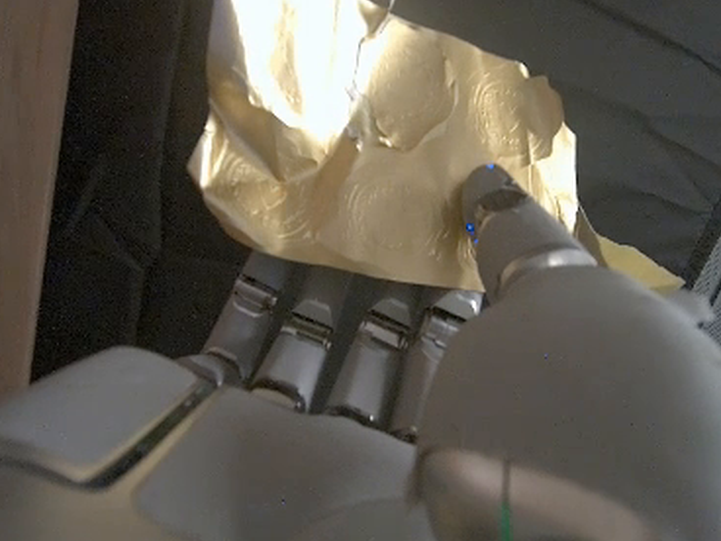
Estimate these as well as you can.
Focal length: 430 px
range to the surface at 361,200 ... 12.8 centimetres
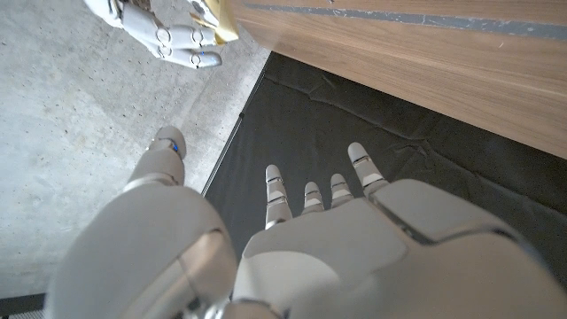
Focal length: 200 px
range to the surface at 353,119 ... 64.1 centimetres
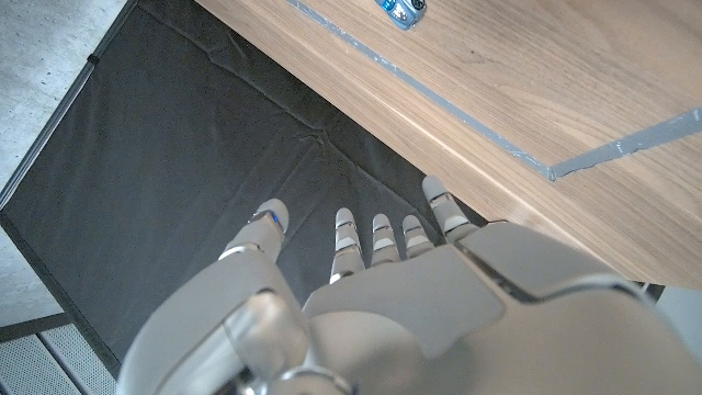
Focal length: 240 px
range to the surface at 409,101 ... 38.6 centimetres
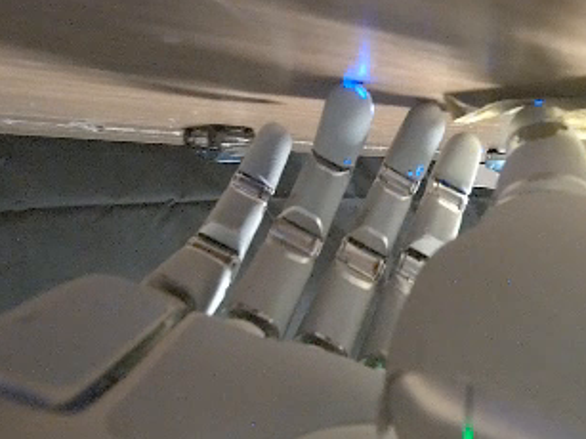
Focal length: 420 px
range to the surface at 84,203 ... 65.5 centimetres
